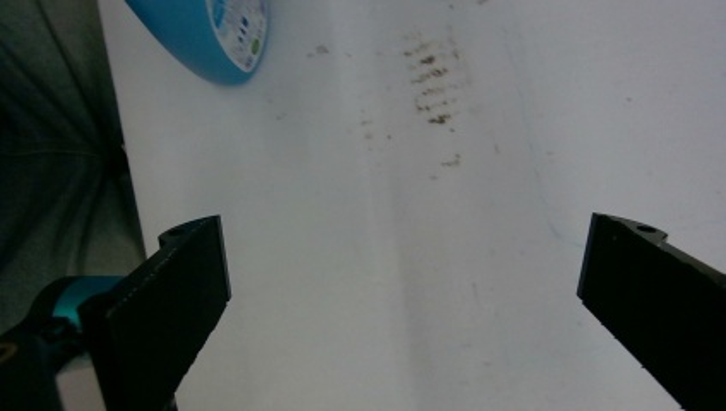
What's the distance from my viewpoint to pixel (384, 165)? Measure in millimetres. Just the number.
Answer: 277
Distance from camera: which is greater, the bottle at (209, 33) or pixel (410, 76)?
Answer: pixel (410, 76)
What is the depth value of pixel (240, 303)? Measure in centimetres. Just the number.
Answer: 27.9
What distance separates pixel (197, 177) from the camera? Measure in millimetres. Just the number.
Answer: 281
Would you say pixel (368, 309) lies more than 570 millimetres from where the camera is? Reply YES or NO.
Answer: NO.
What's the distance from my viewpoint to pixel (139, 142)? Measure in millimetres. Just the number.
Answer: 283
